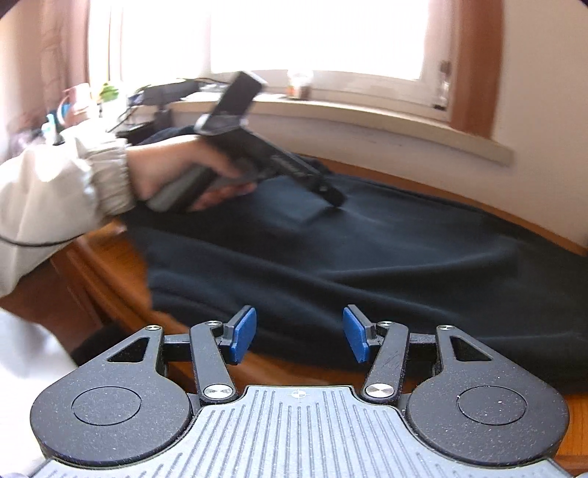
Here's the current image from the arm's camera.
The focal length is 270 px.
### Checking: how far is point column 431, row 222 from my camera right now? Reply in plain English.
Roughly 30.6 cm.

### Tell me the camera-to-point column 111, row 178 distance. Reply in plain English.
I'd say 24.7 cm.

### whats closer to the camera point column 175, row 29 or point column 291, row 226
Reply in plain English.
The nearer one is point column 291, row 226.

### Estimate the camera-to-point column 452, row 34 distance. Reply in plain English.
Depth: 33.0 cm.

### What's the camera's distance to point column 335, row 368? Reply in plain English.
I'd estimate 16.9 cm.

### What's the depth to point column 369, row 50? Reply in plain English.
47.3 cm from the camera.

